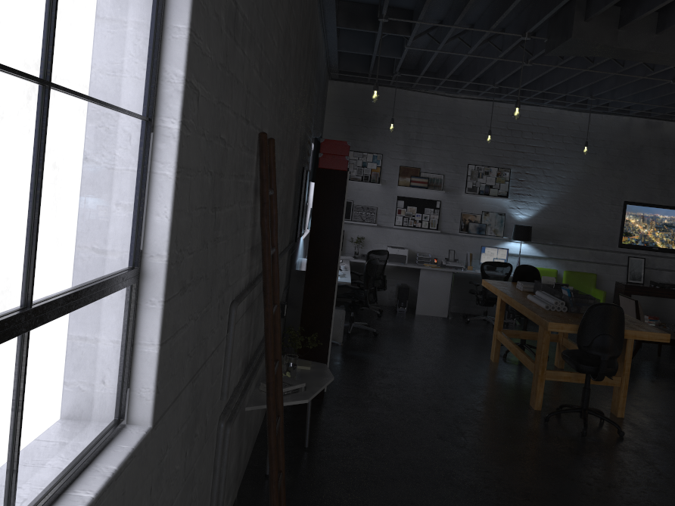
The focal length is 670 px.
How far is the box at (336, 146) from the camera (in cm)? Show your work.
Opposite edges: (320, 146), (349, 149)
Real span ≈ 26.4 cm
Apparent span = √((349 - 320)² + (149 - 146)²) = 29 px
Depth = focal length · real span / apparent span = 670 · 26.4 / 29 = 609.9 cm
